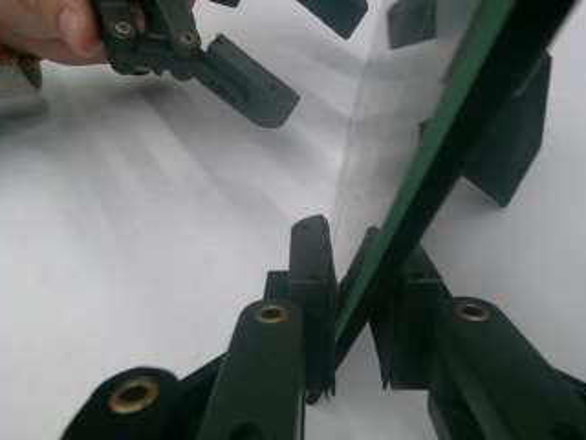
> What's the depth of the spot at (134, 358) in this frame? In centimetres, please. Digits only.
16
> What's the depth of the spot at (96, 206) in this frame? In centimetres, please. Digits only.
21
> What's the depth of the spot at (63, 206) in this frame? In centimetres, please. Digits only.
22
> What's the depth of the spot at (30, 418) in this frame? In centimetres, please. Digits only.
15
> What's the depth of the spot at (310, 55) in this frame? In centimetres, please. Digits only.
27
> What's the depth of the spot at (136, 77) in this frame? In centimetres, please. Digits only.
29
